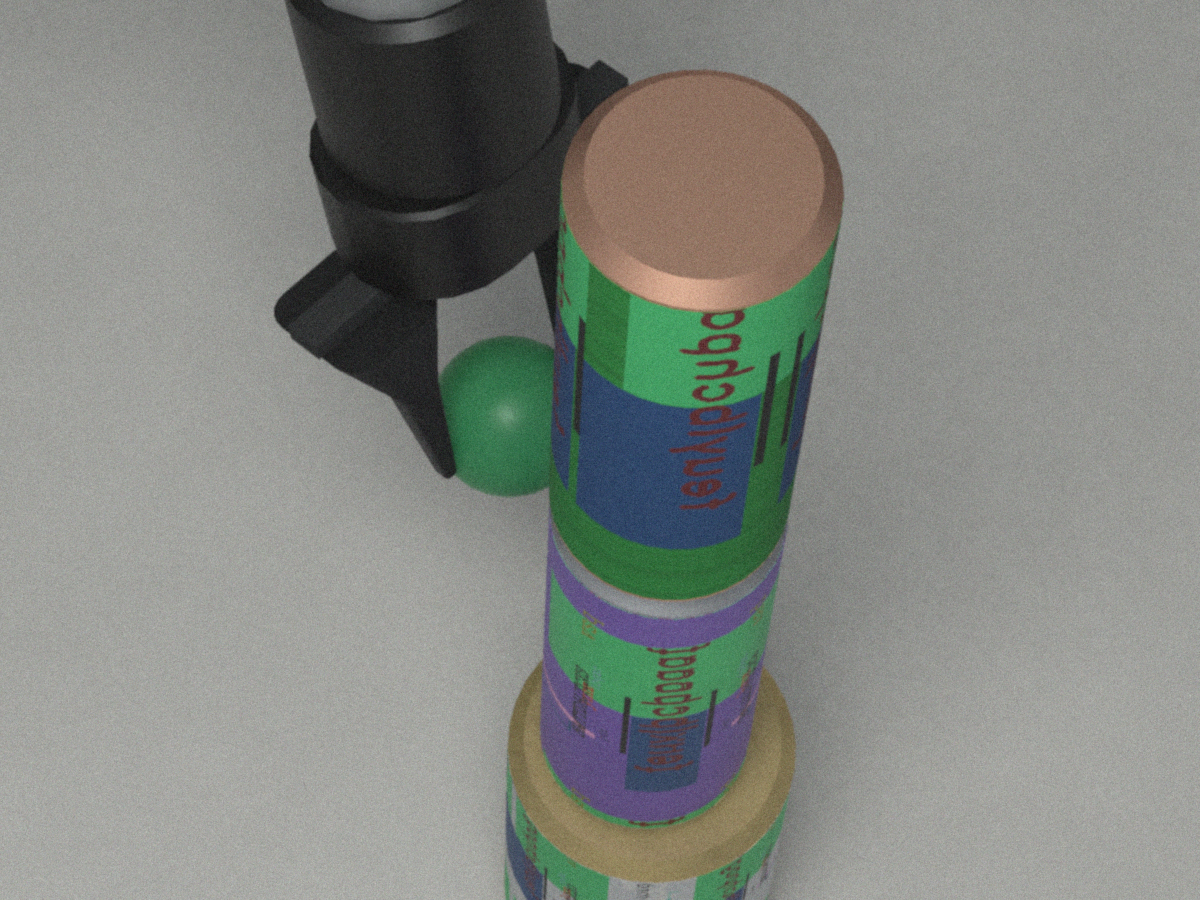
The z-distance from the camera to the can at (687, 328) is 63.9 centimetres.
Pixel (787, 361) sits 66.4 centimetres from the camera.
The camera is separated from pixel (828, 349) by 106.0 centimetres.
When pixel (1167, 319) and the ball at (500, 414) are compared by distance to the camera, the closer is the ball at (500, 414).
